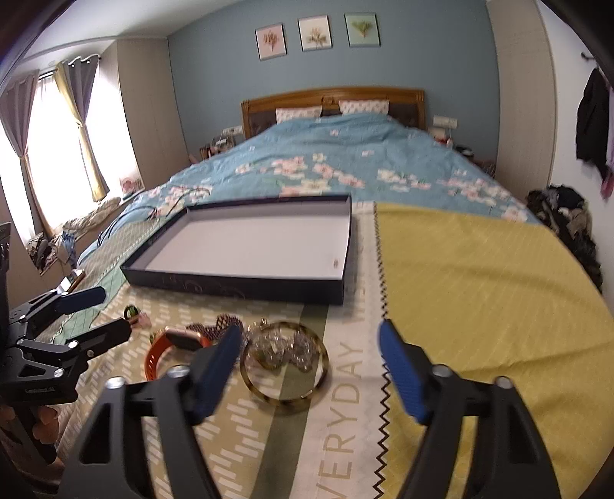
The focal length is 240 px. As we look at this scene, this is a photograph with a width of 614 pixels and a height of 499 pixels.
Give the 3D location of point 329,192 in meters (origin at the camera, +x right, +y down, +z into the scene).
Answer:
(0.056, -0.193, 0.595)

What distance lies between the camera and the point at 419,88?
60.40 inches

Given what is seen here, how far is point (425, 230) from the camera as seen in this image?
0.287 meters

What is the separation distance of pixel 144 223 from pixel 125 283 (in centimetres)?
23.6

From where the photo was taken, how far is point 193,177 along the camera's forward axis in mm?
1104

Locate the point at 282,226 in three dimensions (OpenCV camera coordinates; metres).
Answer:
(-0.036, -0.056, 0.331)

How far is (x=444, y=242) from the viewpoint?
0.261 m

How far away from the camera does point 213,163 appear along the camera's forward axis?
1231mm

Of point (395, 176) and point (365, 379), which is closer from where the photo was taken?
point (365, 379)

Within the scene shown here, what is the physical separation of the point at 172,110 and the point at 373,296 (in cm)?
315.0

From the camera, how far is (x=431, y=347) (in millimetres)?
158

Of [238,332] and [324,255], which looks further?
[324,255]

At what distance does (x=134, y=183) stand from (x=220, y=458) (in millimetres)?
2788

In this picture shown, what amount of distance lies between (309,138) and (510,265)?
1.359 m

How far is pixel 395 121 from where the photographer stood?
1574 millimetres

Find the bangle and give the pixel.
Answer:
[284, 365]

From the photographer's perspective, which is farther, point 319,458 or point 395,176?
point 395,176

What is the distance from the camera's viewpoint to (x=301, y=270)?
0.252 meters
